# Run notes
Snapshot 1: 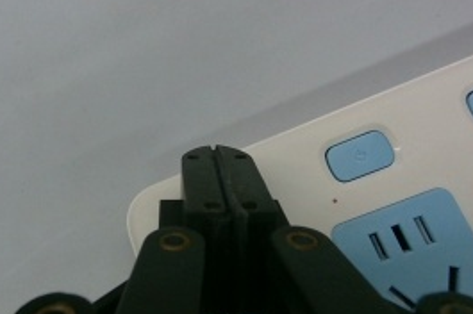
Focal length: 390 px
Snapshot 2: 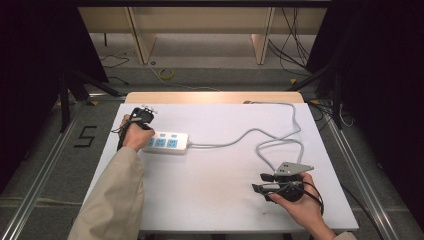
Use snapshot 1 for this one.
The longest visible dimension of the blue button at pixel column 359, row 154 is 1.9cm.
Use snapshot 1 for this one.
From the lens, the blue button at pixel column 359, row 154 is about 11.3cm away.
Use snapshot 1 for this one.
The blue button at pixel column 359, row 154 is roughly 1.1cm across.
